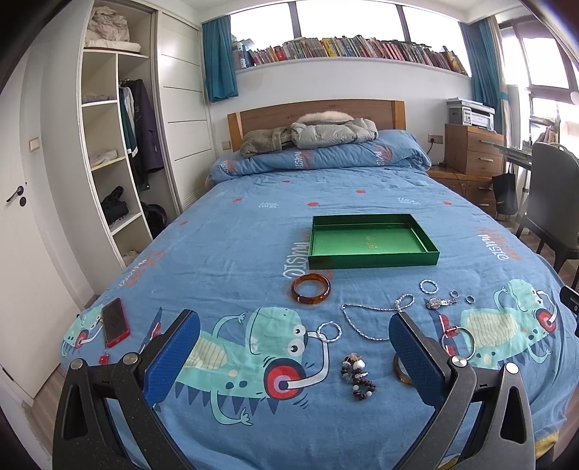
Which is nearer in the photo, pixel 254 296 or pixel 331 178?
pixel 254 296

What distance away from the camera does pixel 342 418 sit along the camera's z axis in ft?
0.72

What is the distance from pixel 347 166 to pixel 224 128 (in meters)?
1.25

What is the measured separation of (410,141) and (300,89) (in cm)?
103.1

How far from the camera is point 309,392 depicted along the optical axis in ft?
0.85

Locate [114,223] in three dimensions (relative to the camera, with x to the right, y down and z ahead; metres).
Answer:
(-1.091, -0.140, 1.024)

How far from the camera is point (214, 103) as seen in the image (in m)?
1.70

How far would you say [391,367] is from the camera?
26.9 cm

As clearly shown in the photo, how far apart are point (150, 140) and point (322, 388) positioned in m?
1.59

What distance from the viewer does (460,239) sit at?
0.52m

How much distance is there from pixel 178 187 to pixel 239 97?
3.346 ft

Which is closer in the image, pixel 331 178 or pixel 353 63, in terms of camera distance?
pixel 331 178

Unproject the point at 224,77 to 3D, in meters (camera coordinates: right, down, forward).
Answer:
(-0.621, -1.505, 1.494)

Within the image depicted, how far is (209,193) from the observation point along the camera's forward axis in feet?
4.18

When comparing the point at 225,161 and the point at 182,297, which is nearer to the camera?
the point at 182,297

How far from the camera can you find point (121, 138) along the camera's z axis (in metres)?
0.91

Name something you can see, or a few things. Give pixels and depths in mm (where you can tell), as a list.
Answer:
- twisted ring [429,287]
- bed [232,231]: 720 mm
- bead bracelet [356,376]
- silver chain [356,330]
- dark bangle [400,372]
- thin hoop [329,332]

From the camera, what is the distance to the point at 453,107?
1322 mm
